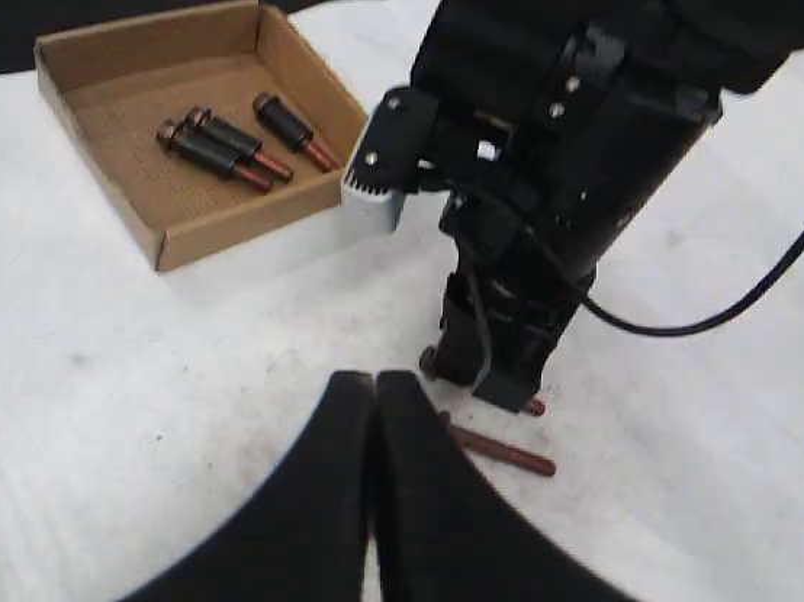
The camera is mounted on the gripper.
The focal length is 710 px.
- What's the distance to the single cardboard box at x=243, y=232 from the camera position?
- ~40.6 cm.
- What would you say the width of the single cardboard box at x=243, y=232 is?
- ~16.7 cm.
